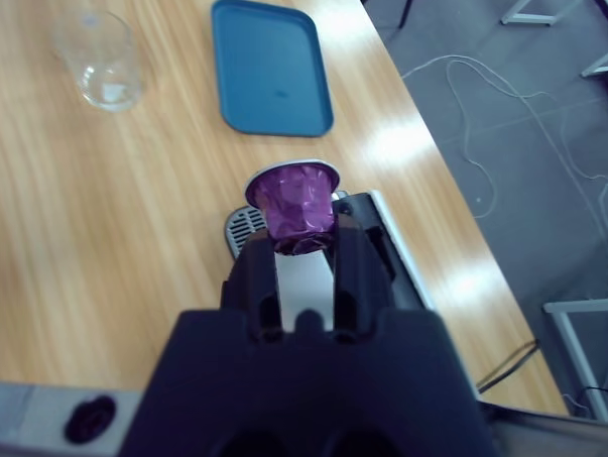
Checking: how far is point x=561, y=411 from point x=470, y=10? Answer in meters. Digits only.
2.722

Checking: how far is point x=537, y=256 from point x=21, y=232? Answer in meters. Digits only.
2.129

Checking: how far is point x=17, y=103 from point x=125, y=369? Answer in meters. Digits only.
0.328

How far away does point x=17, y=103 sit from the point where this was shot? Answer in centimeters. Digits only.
34.3

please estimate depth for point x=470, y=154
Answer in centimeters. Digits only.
174.3

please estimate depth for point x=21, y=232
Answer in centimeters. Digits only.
30.7

